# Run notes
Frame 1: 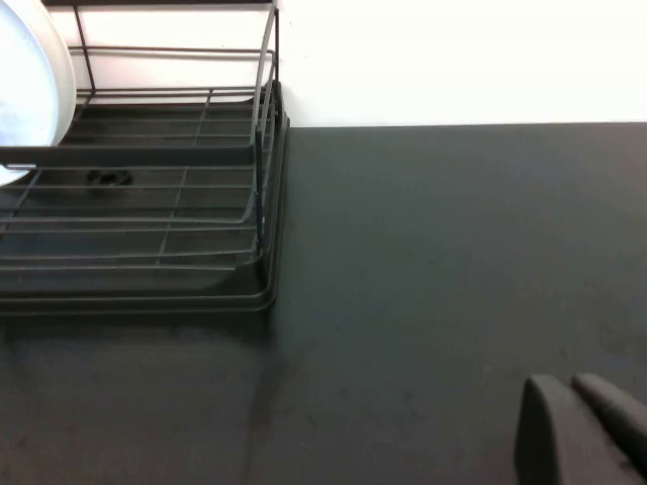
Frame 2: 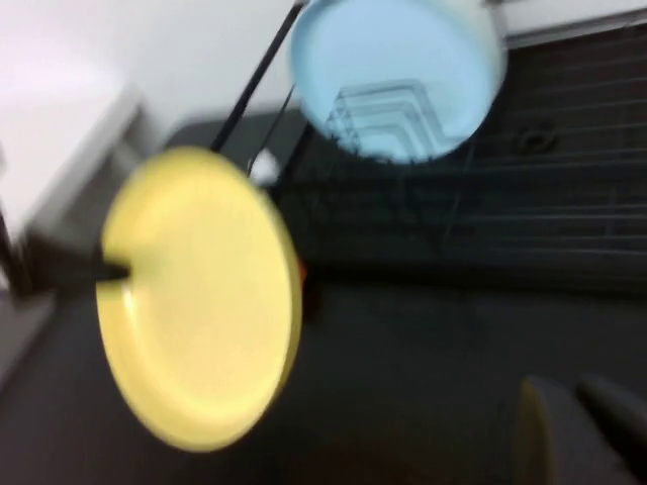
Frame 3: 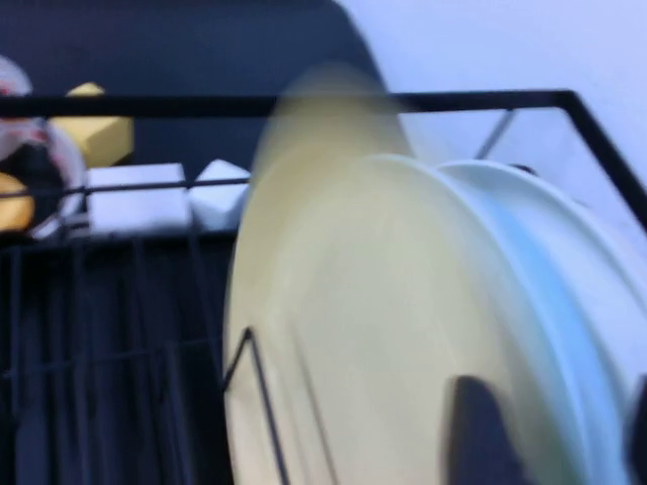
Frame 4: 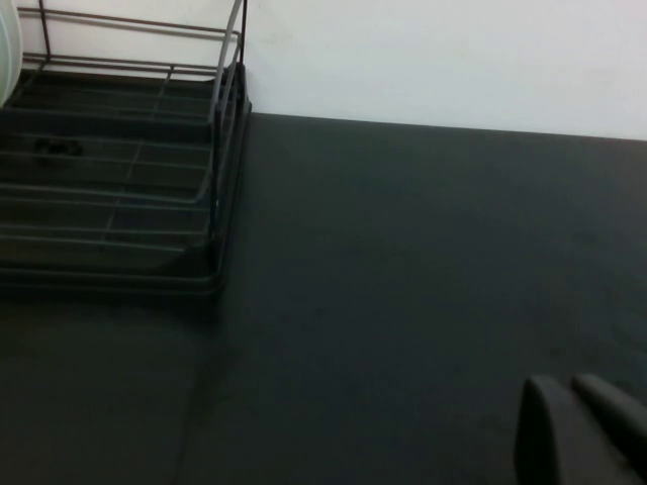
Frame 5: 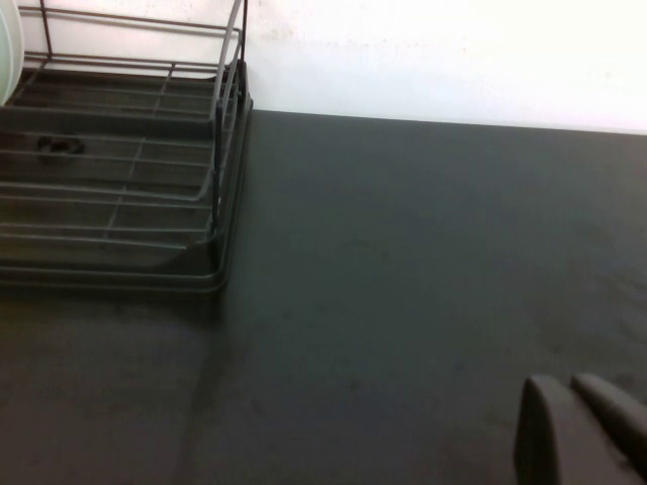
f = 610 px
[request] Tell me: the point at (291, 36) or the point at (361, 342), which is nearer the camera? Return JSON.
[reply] {"value": "point at (361, 342)"}
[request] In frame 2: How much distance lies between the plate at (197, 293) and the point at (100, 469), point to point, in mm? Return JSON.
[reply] {"value_mm": 252}
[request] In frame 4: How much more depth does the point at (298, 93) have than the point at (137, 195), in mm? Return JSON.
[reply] {"value_mm": 162}
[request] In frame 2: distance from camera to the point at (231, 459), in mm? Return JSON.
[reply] {"value_mm": 517}
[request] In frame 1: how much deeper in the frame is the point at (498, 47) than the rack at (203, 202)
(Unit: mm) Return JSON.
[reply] {"value_mm": 91}
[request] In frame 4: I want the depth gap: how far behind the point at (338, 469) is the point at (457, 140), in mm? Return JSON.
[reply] {"value_mm": 282}
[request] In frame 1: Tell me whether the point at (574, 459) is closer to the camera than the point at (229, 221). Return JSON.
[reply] {"value": true}
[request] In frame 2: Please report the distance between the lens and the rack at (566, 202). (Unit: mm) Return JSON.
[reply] {"value_mm": 509}
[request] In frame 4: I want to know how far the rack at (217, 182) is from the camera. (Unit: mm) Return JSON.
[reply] {"value_mm": 452}
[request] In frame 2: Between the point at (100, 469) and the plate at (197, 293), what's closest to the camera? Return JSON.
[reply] {"value": "plate at (197, 293)"}
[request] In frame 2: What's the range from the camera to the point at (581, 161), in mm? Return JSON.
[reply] {"value_mm": 526}
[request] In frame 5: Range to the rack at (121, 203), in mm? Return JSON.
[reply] {"value_mm": 476}
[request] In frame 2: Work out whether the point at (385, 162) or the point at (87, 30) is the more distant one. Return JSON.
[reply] {"value": "point at (87, 30)"}
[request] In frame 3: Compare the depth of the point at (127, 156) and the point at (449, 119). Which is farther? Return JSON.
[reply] {"value": "point at (449, 119)"}
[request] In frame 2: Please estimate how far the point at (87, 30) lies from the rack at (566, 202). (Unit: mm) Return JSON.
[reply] {"value_mm": 725}
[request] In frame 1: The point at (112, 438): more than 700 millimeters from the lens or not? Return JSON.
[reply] {"value": false}
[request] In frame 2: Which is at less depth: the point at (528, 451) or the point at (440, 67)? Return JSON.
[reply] {"value": "point at (528, 451)"}
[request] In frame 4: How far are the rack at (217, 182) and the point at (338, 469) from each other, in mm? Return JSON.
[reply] {"value_mm": 220}
